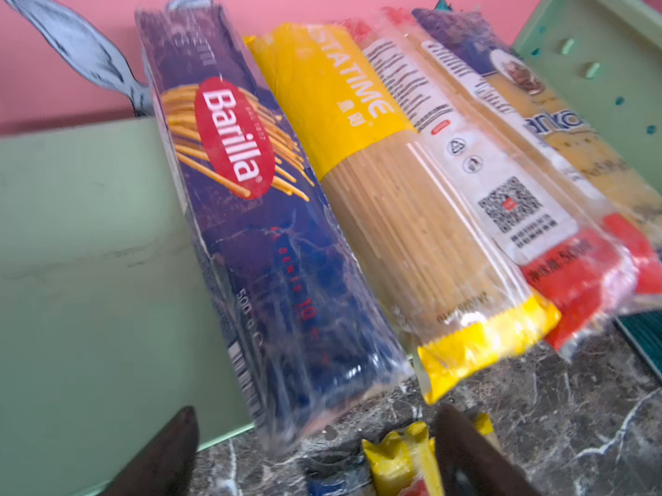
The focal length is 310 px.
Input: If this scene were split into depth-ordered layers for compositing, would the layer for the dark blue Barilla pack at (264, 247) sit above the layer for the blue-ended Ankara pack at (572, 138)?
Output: yes
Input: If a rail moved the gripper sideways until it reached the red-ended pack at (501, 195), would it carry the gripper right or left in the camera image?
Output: right
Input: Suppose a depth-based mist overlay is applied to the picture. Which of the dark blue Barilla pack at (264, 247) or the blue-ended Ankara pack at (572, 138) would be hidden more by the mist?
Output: the blue-ended Ankara pack
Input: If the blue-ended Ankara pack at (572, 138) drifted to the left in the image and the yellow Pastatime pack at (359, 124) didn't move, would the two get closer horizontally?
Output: yes
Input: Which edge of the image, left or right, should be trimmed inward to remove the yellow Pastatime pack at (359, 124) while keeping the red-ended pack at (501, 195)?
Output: left
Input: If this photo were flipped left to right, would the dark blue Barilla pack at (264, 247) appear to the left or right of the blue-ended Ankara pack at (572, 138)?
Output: right
